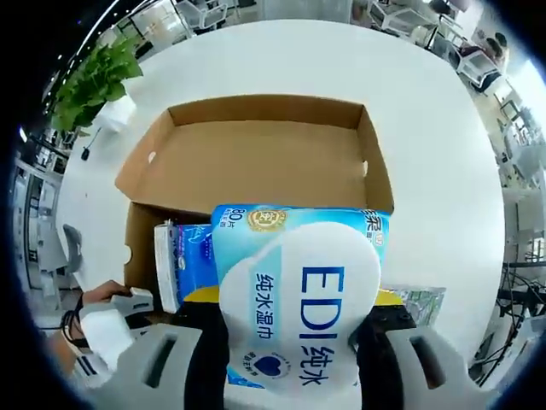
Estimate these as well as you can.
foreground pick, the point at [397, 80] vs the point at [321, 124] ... point at [321, 124]
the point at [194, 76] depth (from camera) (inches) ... 13.8
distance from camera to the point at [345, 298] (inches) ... 2.6
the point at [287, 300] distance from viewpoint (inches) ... 2.7
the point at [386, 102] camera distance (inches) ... 10.7
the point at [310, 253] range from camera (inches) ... 2.7
